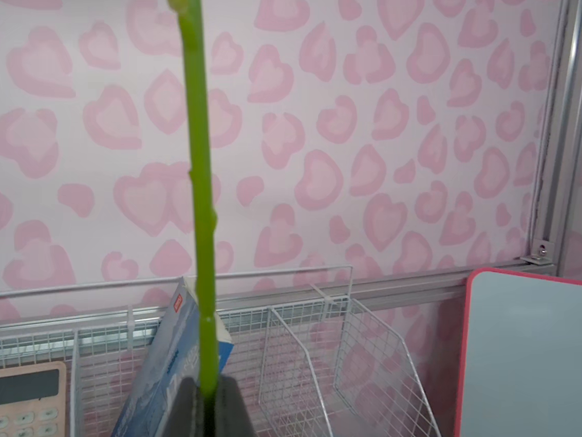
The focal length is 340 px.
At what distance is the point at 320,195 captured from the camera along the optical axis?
0.47 m

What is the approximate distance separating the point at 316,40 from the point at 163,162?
0.23 meters

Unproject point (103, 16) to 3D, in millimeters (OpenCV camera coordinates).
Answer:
(-179, -183, 292)

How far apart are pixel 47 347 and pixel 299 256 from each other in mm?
304

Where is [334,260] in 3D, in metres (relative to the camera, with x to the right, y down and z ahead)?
(0.053, 0.052, 0.495)

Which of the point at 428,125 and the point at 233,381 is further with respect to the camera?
the point at 428,125

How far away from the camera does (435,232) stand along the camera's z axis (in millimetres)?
576

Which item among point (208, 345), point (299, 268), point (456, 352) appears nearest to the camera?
point (208, 345)

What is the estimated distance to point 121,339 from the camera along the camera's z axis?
13.38 inches

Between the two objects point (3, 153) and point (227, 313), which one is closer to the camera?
point (3, 153)

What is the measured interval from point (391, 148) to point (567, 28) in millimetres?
328

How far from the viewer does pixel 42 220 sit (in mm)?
299

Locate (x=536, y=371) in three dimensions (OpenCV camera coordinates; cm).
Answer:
(29.9, 18.0, 53.7)

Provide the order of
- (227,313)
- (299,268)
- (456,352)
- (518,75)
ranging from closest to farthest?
1. (227,313)
2. (299,268)
3. (518,75)
4. (456,352)

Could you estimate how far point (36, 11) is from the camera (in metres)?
0.26

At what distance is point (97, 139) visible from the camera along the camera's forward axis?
313 millimetres

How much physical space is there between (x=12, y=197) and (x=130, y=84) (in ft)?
0.52

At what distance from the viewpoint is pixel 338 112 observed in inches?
17.93

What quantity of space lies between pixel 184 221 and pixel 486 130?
466 mm

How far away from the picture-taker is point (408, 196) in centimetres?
53.8

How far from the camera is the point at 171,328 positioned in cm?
30.8

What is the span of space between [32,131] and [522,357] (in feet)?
2.10
